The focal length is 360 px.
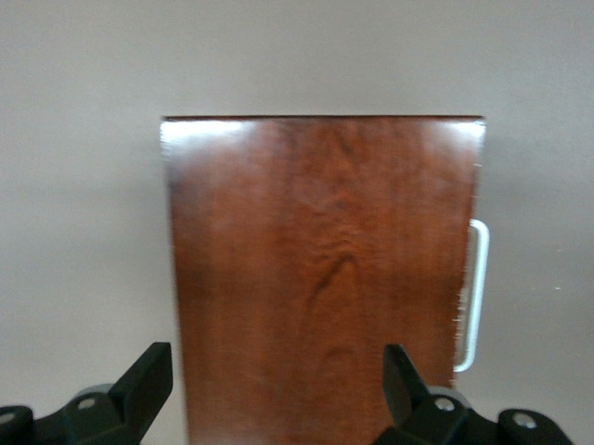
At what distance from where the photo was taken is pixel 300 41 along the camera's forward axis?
1.550 ft

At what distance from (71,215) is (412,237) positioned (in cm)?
52.4

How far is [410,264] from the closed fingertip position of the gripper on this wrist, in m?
0.174

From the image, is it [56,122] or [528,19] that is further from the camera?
[56,122]

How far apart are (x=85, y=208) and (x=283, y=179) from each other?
41.0cm

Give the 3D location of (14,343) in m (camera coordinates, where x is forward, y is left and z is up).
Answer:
(0.622, 0.498, -0.204)

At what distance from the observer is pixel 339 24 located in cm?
46.3

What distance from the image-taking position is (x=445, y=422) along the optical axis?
9.7 cm

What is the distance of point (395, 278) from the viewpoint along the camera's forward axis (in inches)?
11.99

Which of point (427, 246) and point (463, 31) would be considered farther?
point (463, 31)

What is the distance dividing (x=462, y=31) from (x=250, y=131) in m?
0.336

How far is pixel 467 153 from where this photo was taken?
278mm

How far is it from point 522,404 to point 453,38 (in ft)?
1.782

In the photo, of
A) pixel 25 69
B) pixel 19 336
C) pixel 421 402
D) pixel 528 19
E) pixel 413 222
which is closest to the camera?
pixel 421 402

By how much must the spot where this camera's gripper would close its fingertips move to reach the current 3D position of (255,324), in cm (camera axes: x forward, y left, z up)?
(16.4, 3.0, -2.8)

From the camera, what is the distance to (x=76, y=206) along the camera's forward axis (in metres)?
0.556

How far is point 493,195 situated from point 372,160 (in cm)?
28.9

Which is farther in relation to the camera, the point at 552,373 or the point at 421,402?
the point at 552,373

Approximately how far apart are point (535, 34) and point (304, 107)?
11.75 inches

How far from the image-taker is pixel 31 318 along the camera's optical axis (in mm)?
608

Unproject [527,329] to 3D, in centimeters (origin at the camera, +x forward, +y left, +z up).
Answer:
(52.3, -33.4, -15.1)

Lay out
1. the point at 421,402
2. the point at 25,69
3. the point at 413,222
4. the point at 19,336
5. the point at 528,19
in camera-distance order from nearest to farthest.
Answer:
the point at 421,402
the point at 413,222
the point at 528,19
the point at 25,69
the point at 19,336

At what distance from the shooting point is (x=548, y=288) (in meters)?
0.508

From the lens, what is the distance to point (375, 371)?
0.325m

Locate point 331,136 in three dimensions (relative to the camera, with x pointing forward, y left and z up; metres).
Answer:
(0.287, -0.025, 0.072)

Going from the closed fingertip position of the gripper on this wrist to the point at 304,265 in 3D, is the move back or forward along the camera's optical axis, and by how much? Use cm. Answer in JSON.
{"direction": "forward", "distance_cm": 14.7}

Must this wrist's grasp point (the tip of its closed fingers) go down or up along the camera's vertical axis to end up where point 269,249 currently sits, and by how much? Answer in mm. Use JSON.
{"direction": "up", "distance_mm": 42}
